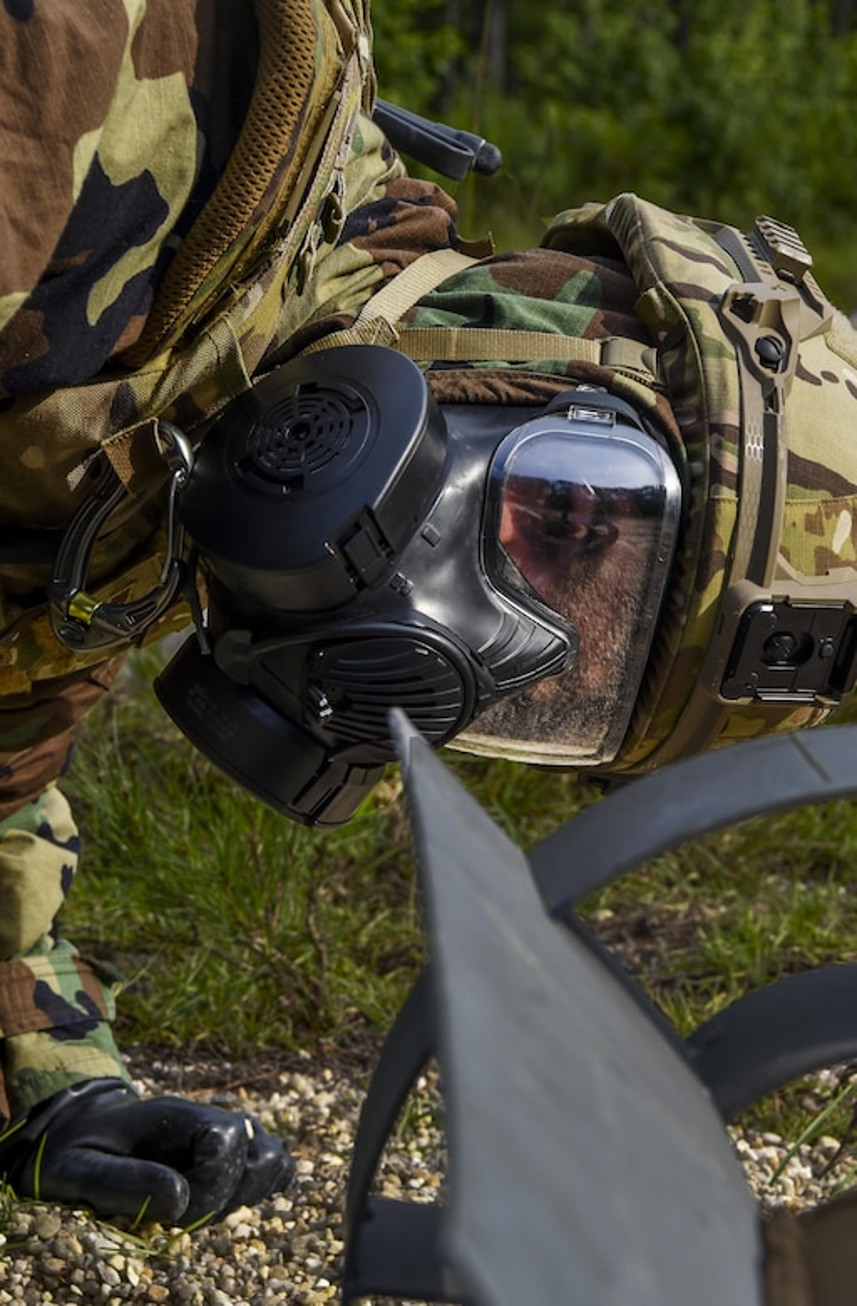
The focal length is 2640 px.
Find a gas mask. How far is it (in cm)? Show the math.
Pixel: (412, 576)
Endpoints: (156, 682), (678, 516)
Span in pixels = √((678 - 156)² + (682 - 516)²) = 548 px
Real span ≈ 25.0 cm
Distance = focal length × real span / span in pixels = 2640 × 25.0 / 548 = 120.4 cm
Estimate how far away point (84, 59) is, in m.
1.093
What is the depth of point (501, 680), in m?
1.219
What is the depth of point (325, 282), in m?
1.276
